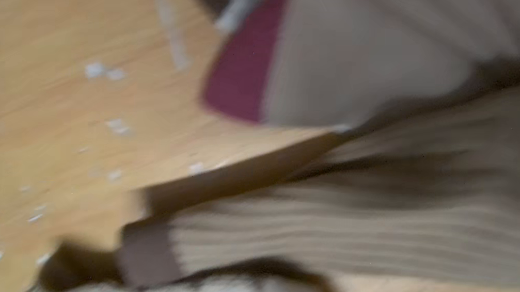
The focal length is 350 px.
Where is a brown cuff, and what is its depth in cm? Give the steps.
Position in the image: (145, 255)
Endpoints: (138, 221), (156, 285)
Size in the image = sqrt((156 - 138)**2 + (285 - 221)**2) = 66 px
True size ~ 3.1 cm
Depth = focal length * true size / size in the image = 350 * 3.1 / 66 = 16.4 cm
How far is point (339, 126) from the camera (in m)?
0.138
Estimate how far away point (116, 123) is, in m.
0.164
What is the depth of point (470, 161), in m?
0.118
